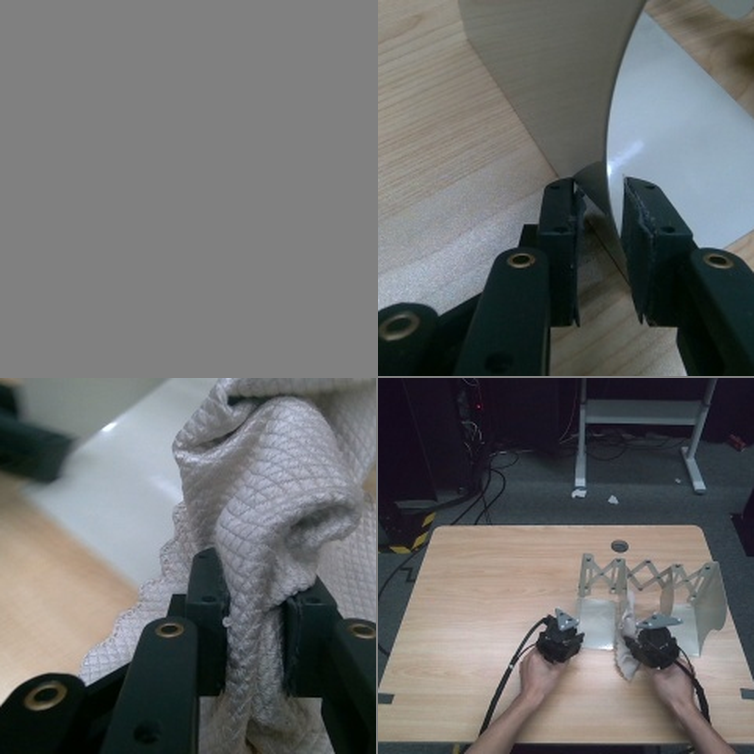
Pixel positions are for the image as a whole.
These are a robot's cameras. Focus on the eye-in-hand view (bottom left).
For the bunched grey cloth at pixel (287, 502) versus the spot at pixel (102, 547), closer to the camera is the bunched grey cloth at pixel (287, 502).
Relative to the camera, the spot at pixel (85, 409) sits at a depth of 176 mm.
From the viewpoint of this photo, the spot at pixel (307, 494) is 74 mm away.
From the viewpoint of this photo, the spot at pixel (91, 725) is 63 mm away.
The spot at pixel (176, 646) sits 66 mm from the camera.
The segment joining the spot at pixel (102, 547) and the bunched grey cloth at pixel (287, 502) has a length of 91 mm.
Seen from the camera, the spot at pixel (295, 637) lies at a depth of 76 mm.
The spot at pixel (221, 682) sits 81 mm from the camera.
